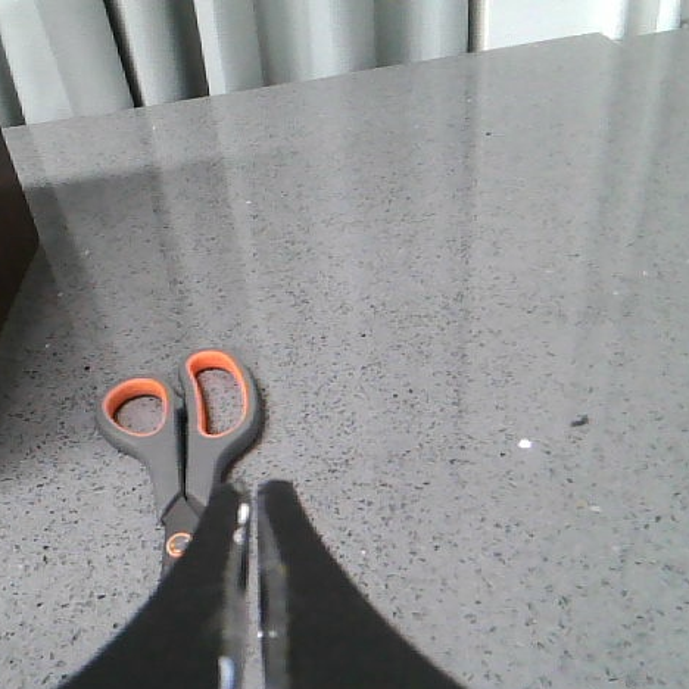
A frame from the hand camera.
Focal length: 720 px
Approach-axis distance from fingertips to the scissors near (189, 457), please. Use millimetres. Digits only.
175

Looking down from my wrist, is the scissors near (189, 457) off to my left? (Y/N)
Y.

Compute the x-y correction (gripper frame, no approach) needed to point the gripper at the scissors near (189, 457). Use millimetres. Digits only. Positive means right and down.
[-25, 86]

